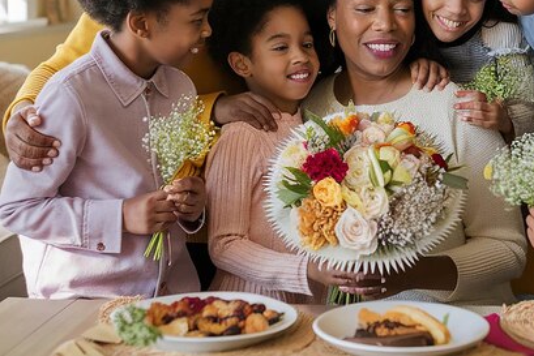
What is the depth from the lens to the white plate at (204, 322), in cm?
179.3
